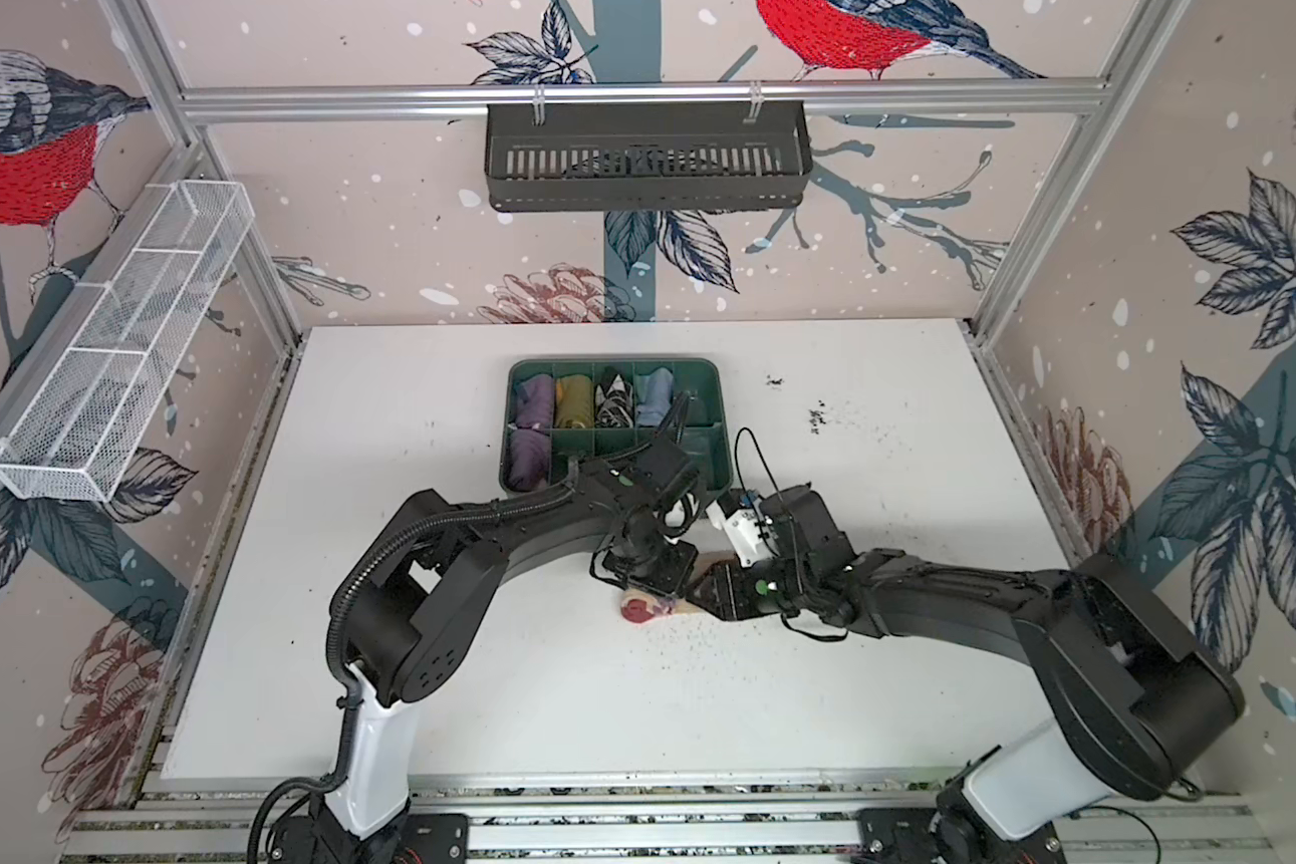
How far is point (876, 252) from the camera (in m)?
1.166
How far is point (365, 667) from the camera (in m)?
0.546
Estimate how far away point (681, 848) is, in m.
0.758
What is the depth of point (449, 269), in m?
1.185
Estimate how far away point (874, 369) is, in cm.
117.8
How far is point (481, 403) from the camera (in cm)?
116.1
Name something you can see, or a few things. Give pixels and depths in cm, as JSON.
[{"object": "purple striped sock", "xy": [528, 452], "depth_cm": 98.0}, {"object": "rolled purple sock", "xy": [533, 396], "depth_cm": 106.0}, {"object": "black hanging wire basket", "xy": [750, 164], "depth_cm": 94.4}]
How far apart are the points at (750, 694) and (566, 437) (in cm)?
40.6
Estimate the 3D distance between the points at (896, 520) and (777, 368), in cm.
30.5
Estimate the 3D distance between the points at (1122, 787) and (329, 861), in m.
0.652
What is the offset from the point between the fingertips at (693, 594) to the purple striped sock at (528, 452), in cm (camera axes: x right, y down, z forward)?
-21.1, -16.9, 8.0
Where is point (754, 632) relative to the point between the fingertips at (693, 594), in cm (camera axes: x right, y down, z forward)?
7.5, 4.6, -0.4
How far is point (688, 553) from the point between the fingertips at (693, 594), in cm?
9.7
